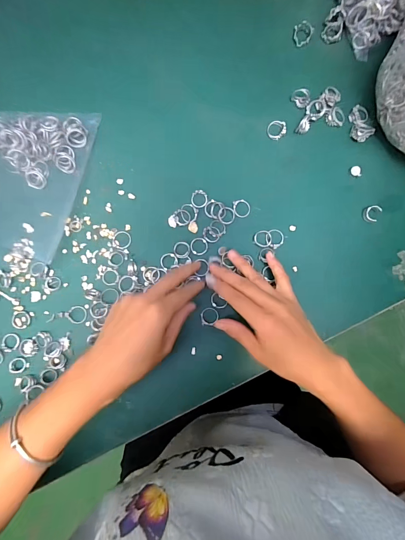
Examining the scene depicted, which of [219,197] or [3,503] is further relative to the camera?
[219,197]

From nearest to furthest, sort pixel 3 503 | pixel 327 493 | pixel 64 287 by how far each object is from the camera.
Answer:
pixel 327 493, pixel 3 503, pixel 64 287

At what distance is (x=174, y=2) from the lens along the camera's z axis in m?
0.368

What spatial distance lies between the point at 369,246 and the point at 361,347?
887 mm

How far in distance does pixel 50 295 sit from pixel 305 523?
32.5 centimetres

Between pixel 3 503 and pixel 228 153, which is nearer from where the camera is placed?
pixel 3 503

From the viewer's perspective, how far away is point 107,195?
360mm

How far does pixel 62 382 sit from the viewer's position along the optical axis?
269 mm

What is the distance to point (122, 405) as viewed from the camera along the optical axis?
1.152 ft

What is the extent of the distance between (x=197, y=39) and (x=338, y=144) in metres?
0.218

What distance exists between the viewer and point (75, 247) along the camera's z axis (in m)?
0.356

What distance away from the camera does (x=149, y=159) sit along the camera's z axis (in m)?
0.363

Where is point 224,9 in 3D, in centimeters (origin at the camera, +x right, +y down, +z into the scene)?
(2.7, -31.9, 36.4)

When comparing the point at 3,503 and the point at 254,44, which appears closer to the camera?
the point at 3,503

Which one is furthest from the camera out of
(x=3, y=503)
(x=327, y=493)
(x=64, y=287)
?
(x=64, y=287)

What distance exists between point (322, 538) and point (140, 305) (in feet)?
0.673

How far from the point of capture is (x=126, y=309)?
27.5cm

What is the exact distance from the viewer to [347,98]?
363mm

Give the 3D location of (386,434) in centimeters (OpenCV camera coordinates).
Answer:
(18.6, 16.6, 29.9)

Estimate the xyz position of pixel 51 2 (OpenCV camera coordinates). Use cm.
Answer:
(-18.5, -32.9, 36.5)

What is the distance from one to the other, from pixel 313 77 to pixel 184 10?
179mm

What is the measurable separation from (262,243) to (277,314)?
0.319 feet

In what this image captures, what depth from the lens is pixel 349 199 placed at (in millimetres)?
360
